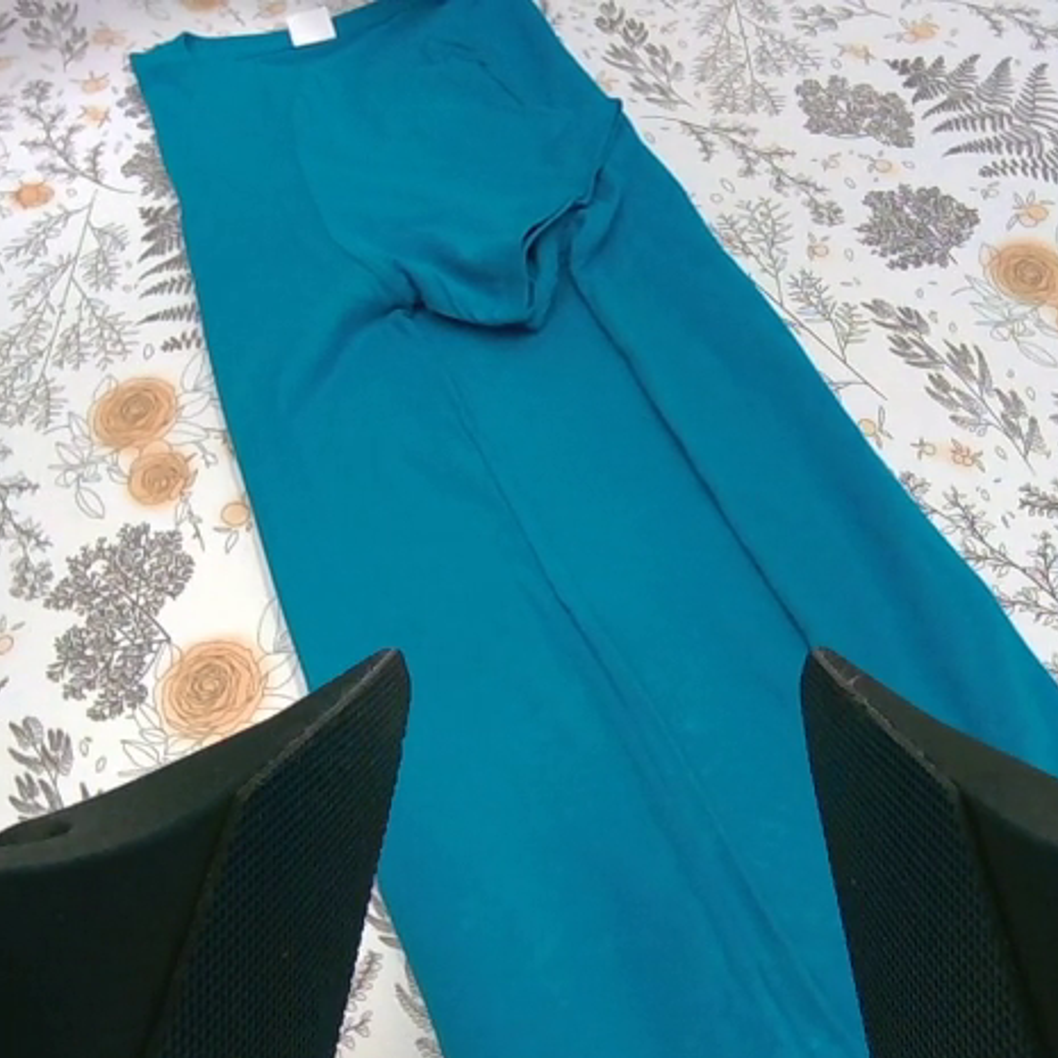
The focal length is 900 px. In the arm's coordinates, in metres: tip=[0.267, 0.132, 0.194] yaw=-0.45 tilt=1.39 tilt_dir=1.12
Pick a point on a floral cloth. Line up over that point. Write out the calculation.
Floral cloth: pixel (1047, 255)
Going straight down, the gripper lands at: (618, 870)
Gap right in the picture ≈ 0.211 m
Gap up in the picture ≈ 0.284 m
Picture right, in the arm's axes = (cos(yaw), sin(yaw)) = (cos(-0.45), sin(-0.45)) = (0.900, -0.435)
Picture up, in the arm's axes = (-sin(yaw), cos(yaw)) = (0.435, 0.900)
Move = gap right × picture right + gap up × picture up = 0.211 × (0.900, -0.435) + 0.284 × (0.435, 0.900) = (0.313, 0.164) m
Target = tip + move = (0.267, 0.132) + (0.313, 0.164) = (0.580, 0.296) m
Distance to move = √(0.313² + 0.164²) = 0.353 m
Lined up already (within 0.02 m)? 0.353 ≥ 0.02, so no
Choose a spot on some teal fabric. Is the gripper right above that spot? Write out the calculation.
Teal fabric: pixel (551, 465)
Going straight down, the gripper lands at: (618, 870)
Gap right in the picture ≈ -0.028 m
Gap up in the picture ≈ 0.164 m
Picture right, in the arm's axes = (cos(yaw), sin(yaw)) = (cos(-0.45), sin(-0.45)) = (0.900, -0.435)
Picture up, in the arm's axes = (-sin(yaw), cos(yaw)) = (0.435, 0.900)
Move = gap right × picture right + gap up × picture up = -0.028 × (0.900, -0.435) + 0.164 × (0.435, 0.900) = (0.046, 0.160) m
Target = tip + move = (0.267, 0.132) + (0.046, 0.160) = (0.313, 0.292) m
Distance to move = √(0.046² + 0.160²) = 0.166 m
Lined up (within 0.02 m)? 0.166 ≥ 0.02, so no
